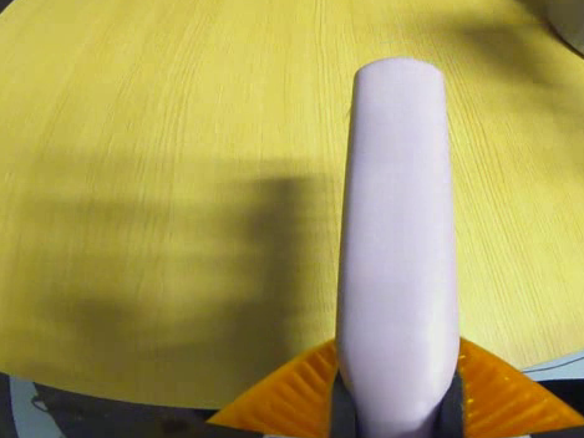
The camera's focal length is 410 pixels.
The surface at <70, 207> lies at roughly 27.7 cm from the camera.
From the camera's viewpoint, the closer of the surface at <229, 127> and the surface at <374, 339> is the surface at <374, 339>.
The surface at <70, 207> and the surface at <156, 88> sit about 14.5 cm from each other.
